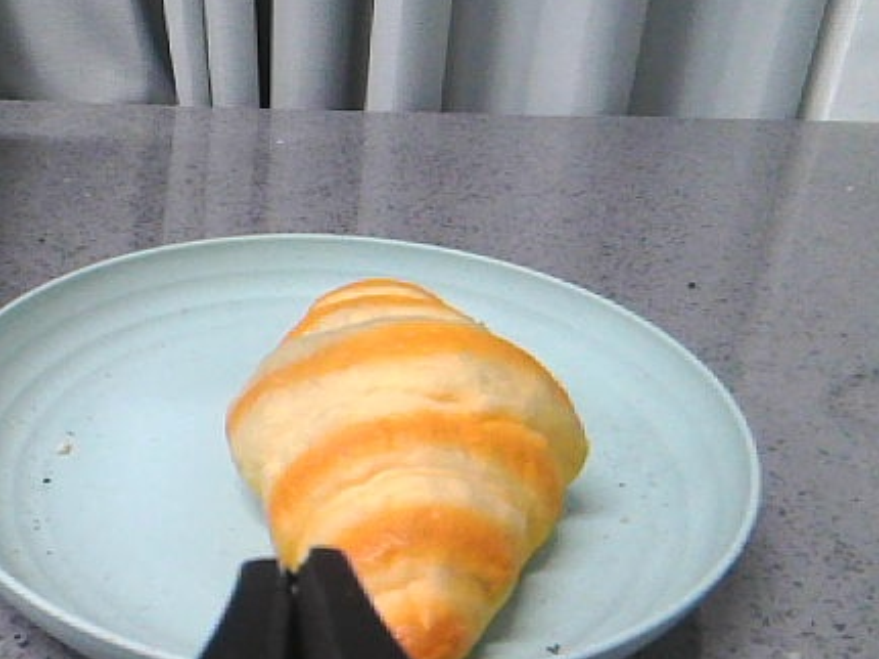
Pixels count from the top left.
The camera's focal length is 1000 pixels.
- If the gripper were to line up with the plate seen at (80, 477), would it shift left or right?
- Left
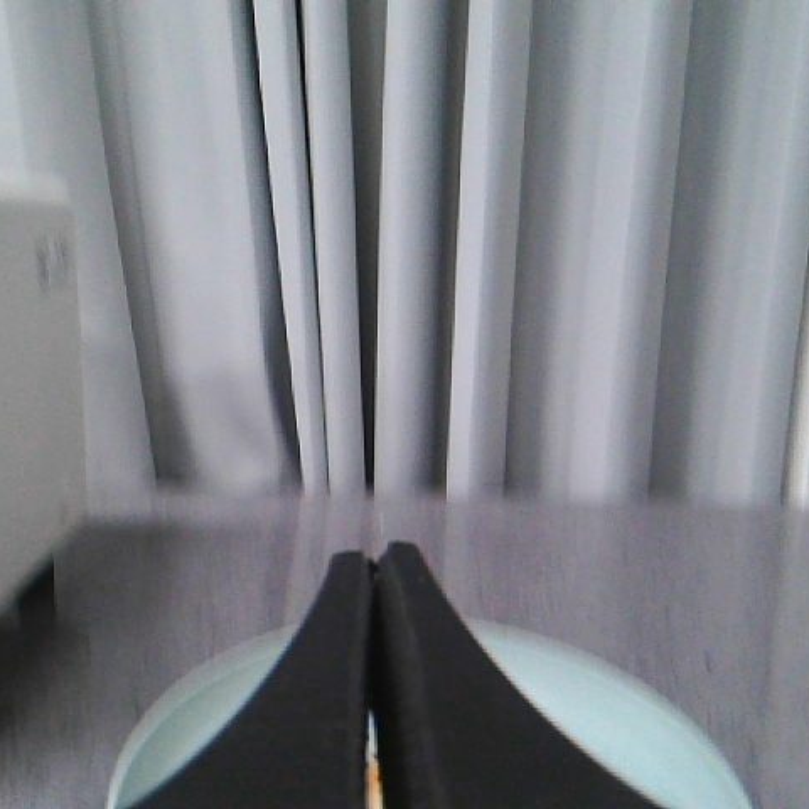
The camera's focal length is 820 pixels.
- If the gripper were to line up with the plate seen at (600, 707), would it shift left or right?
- Right
